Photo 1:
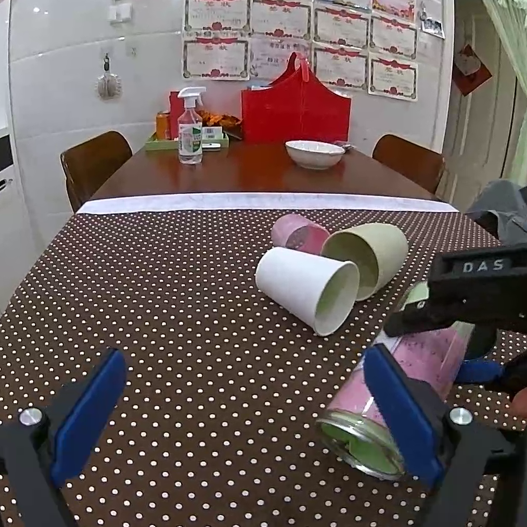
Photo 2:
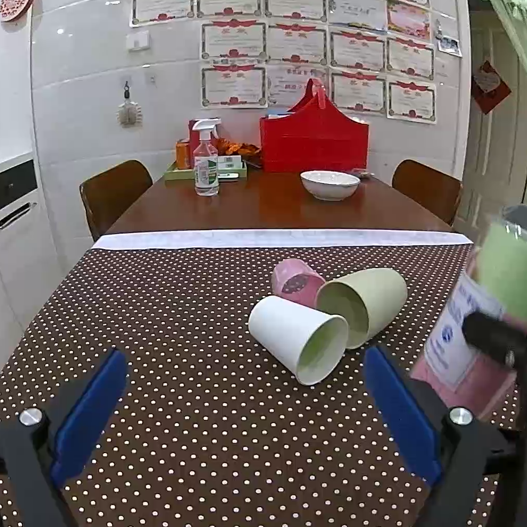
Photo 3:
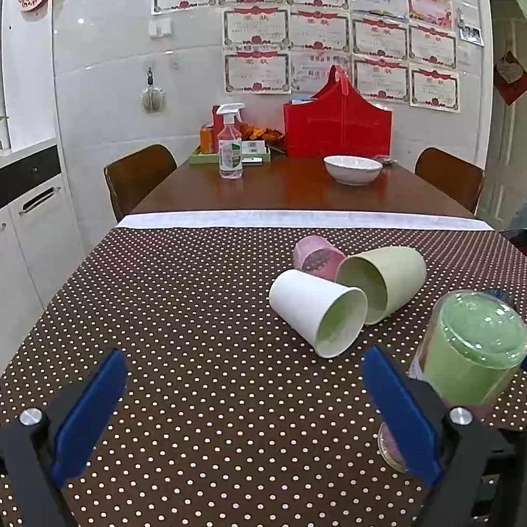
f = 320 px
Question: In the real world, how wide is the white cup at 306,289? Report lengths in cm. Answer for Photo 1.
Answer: The white cup at 306,289 measures 6cm across.

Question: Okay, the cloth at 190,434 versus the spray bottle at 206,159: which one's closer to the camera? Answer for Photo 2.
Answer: Comparing the cloth at 190,434 and the spray bottle at 206,159, the smaller distance from the camera belongs to the cloth.

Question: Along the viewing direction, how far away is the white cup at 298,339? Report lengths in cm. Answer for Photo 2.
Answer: The white cup at 298,339 appears at a camera distance of 28cm.

